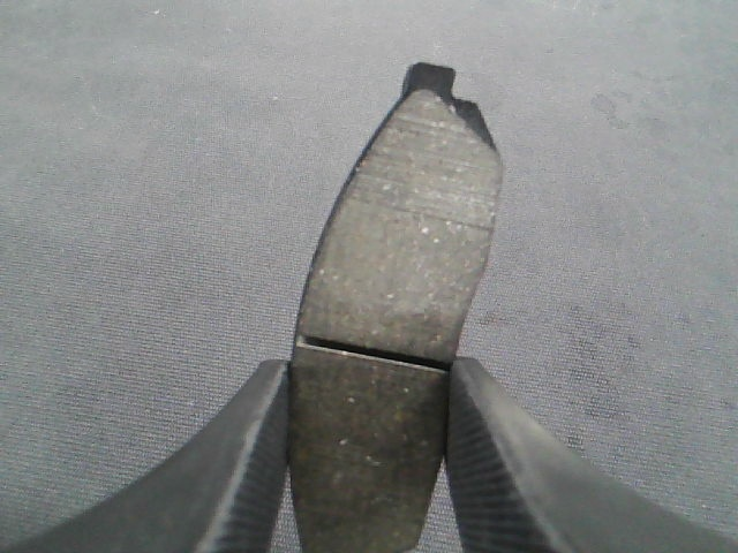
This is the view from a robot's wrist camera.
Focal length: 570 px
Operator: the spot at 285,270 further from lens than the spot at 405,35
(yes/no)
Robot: No.
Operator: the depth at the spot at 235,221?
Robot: 15.2 inches.
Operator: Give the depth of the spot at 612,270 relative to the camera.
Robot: 14.5 inches.
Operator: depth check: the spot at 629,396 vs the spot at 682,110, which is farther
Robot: The spot at 682,110.
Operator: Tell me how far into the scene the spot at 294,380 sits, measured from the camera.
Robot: 4.7 inches.
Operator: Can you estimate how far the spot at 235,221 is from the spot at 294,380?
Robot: 11.1 inches.
